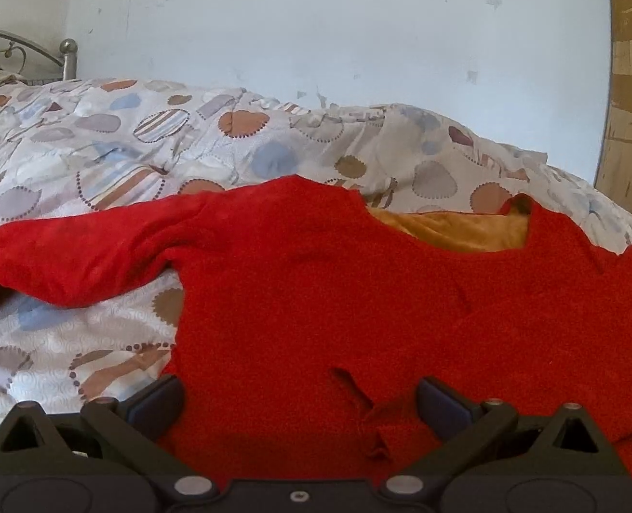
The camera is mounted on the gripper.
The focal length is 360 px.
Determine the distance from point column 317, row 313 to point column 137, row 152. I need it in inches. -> 12.9 inches
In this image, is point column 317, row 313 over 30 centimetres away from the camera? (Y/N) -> N
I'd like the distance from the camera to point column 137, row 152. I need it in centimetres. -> 37.8 centimetres
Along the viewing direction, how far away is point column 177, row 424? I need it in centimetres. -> 12.5 centimetres
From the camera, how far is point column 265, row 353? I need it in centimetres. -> 16.1 centimetres
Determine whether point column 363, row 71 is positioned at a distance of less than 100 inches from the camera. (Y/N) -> Y
